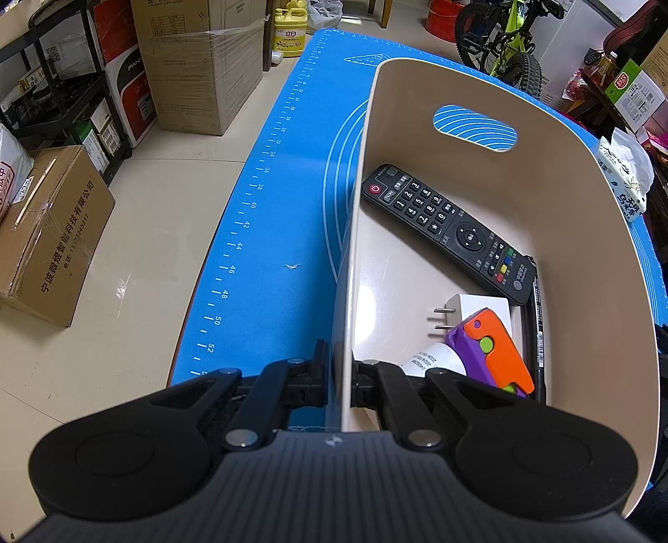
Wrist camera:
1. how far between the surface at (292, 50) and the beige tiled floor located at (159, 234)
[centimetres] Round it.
about 102 centimetres
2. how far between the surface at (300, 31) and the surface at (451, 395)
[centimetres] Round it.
about 148 centimetres
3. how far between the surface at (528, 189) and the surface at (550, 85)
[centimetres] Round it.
about 141 centimetres
